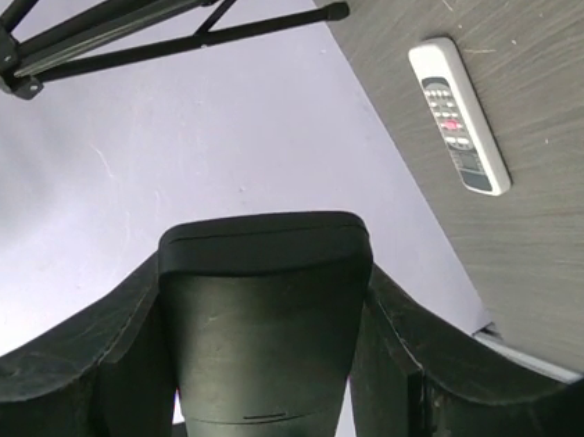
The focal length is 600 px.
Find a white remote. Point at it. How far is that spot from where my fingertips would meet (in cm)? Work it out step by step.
Where the fingertips would meet: pixel (266, 264), depth ≈ 14.9 cm
White remote: pixel (437, 63), depth ≈ 45.7 cm
Forward = object depth - fingertip depth = 45.7 - 14.9 = 30.8 cm
Right of the fingertips ≈ 12.4 cm
Down from the fingertips ≈ -11.9 cm
Total distance = sqrt(forward^2 + right^2 + down^2) = sqrt(30.8^2 + 12.4^2 + (-11.9)^2) = 35.3 cm
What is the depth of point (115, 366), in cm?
7.8
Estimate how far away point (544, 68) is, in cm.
36.9
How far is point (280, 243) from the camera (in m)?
0.108
